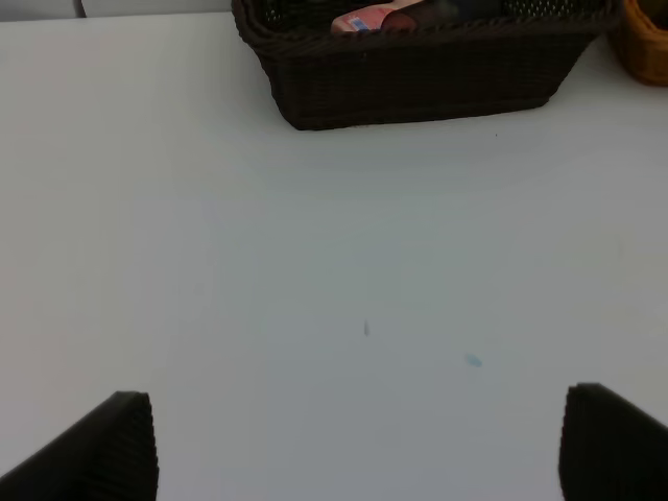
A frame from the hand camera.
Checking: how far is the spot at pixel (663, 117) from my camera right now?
Roughly 54.5 centimetres.
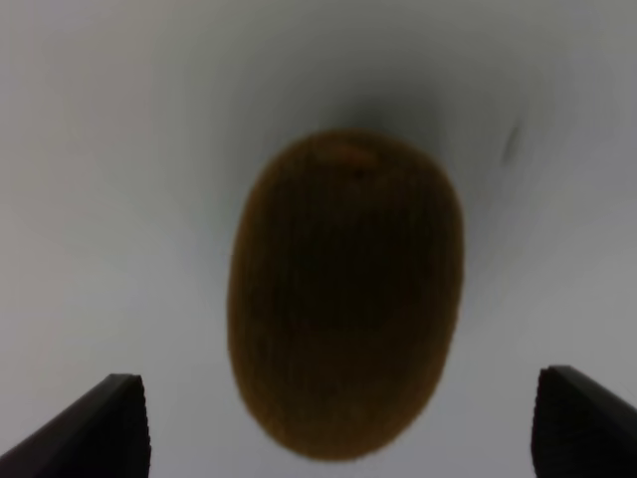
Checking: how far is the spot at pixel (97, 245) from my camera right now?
Roughly 18.5 centimetres.
